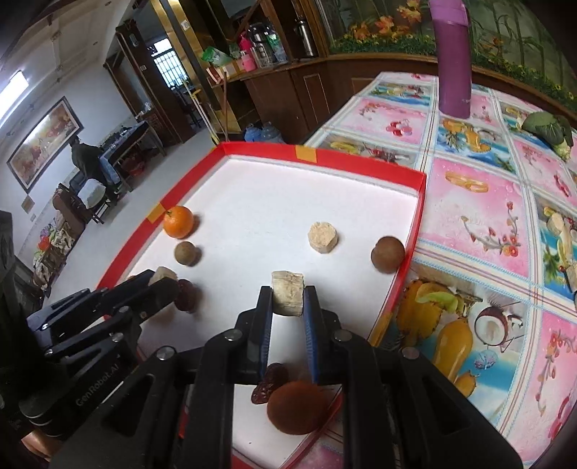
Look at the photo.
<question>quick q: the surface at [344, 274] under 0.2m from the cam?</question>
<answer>yes</answer>
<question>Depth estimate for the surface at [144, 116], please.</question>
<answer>2.92m</answer>
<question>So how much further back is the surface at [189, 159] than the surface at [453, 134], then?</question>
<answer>2.32m</answer>
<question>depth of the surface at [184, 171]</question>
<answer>2.35m</answer>
